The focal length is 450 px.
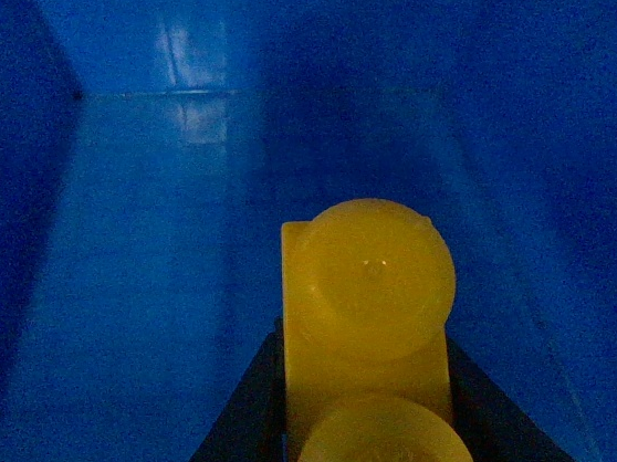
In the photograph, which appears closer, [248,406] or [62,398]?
[248,406]

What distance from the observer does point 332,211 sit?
3.34 inches

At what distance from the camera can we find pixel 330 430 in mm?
69

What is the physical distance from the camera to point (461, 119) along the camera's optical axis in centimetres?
35.4

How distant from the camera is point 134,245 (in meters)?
0.287

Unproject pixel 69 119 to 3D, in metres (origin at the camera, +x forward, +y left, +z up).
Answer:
(0.338, 0.179, 0.083)

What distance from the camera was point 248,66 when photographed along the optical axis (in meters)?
0.360

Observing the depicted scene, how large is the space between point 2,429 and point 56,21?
268 mm

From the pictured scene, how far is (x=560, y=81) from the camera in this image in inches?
9.55

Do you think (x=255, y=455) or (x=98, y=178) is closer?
(x=255, y=455)

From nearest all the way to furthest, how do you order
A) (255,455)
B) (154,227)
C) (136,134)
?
(255,455), (154,227), (136,134)

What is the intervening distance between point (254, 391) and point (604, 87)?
8.88 inches

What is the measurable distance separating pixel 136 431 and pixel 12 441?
6.0cm

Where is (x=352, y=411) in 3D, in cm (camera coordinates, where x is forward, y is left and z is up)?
(7.2, -0.7, -3.0)

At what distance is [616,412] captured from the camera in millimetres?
211

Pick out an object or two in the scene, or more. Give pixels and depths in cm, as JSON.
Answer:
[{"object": "orange-yellow block", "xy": [365, 340], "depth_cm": 7.6}]

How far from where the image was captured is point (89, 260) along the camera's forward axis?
28.0cm

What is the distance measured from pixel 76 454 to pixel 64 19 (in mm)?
286
